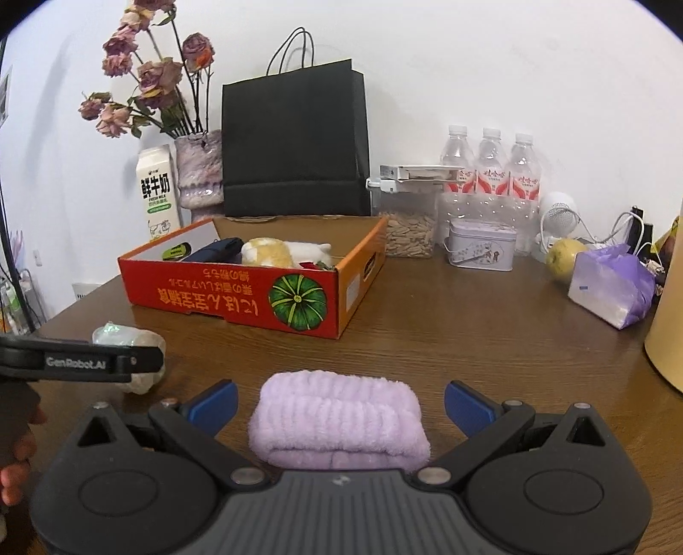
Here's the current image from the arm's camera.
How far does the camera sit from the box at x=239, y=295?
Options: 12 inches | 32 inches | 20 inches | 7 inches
12 inches
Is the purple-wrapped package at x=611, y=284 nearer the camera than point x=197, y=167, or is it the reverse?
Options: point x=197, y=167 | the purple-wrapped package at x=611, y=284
the purple-wrapped package at x=611, y=284
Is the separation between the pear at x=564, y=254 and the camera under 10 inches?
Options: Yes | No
No
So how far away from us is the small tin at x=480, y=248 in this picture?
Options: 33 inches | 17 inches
17 inches
